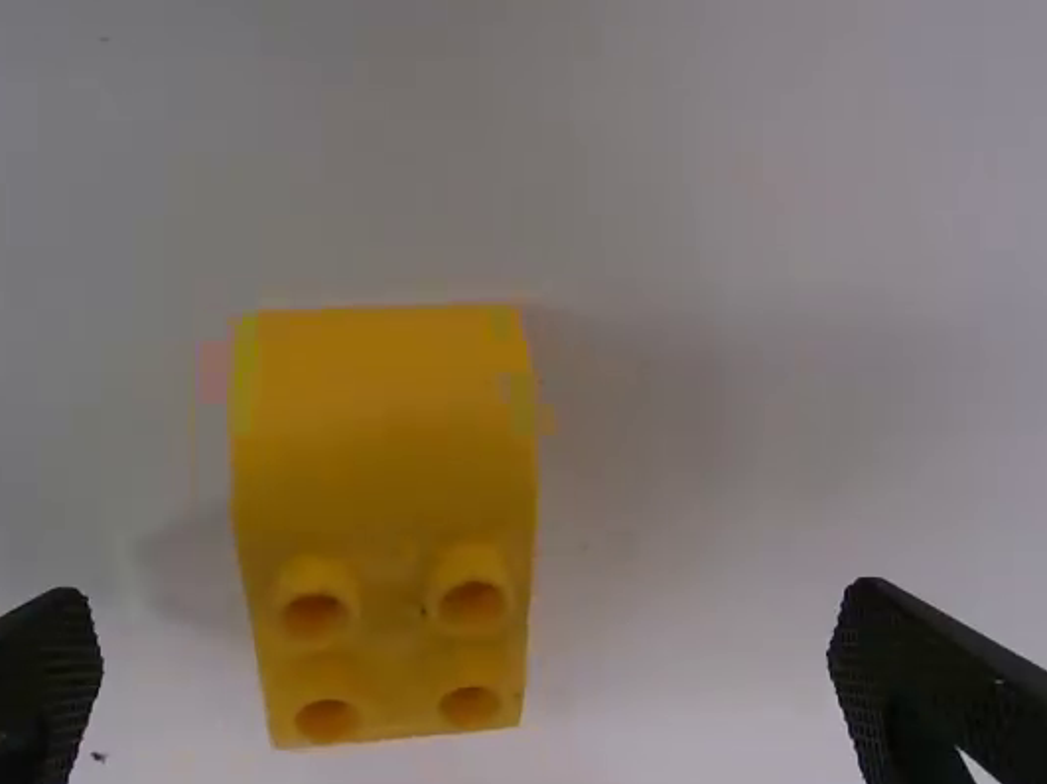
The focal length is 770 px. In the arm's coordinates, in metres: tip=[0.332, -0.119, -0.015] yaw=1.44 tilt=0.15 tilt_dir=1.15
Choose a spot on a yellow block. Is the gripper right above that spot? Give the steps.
Yellow block: at (383, 430)
Spot straight below the gripper: (468, 627)
Gap right in the image ≈ -0.009 m
Gap up in the image ≈ 0.033 m
Image right, in the arm's axes = (cos(yaw), sin(yaw)) = (cos(1.44), sin(1.44)) = (0.130, 0.991)
Image up, in the arm's axes = (-sin(yaw), cos(yaw)) = (-0.991, 0.130)
Move = gap right × image right + gap up × image up = -0.009 × (0.130, 0.991) + 0.033 × (-0.991, 0.130) = (-0.034, -0.005) m
New position = tip + move = (0.332, -0.119) + (-0.034, -0.005) = (0.298, -0.124) m
Length of the move = √((-0.034)² + (-0.005)²) = 0.034 m
Lined up (within 0.02 m)? 0.034 ≥ 0.02, so no
